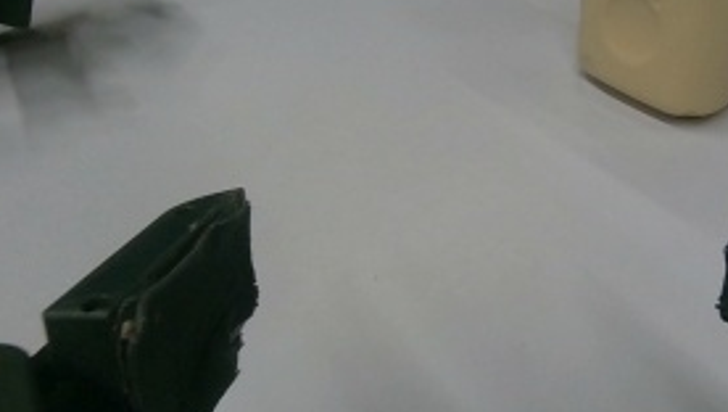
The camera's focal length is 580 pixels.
**Find the depth of the spot at pixel <499, 46>. (Unit: centimetres) Roughly is fine.**
33 cm.

**The spot at pixel <718, 22> — depth in centimetres? Roughly is fine.**
21 cm.

**What's the distance from my viewpoint to the spot at pixel <544, 43> in centimetres? Roughly is fine.**
33 cm.

**please estimate depth for the spot at pixel <460, 405>
(Unit: centimetres) Roughly is fine.**
18 cm.

